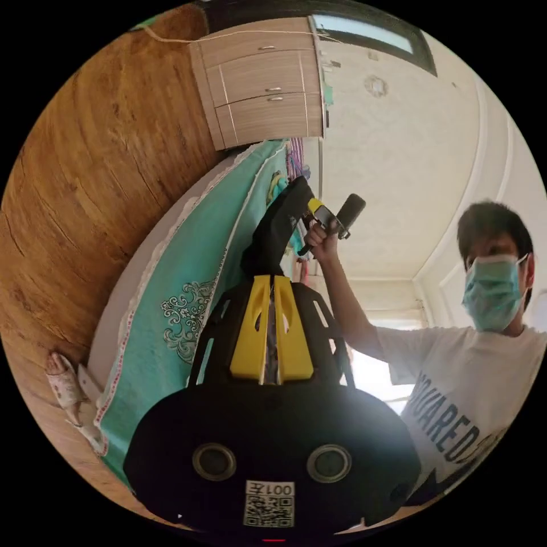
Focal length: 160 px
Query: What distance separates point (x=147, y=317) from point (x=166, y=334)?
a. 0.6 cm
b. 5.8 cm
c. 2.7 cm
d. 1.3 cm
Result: b. 5.8 cm
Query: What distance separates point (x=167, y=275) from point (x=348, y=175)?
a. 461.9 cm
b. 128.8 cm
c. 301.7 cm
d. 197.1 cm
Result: d. 197.1 cm
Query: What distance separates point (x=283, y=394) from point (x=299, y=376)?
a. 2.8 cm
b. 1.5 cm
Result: b. 1.5 cm
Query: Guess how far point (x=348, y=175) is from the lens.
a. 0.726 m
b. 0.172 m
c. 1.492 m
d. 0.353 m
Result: c. 1.492 m
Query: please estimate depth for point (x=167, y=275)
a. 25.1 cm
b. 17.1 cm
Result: a. 25.1 cm
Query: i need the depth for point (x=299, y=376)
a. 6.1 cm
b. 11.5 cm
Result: a. 6.1 cm
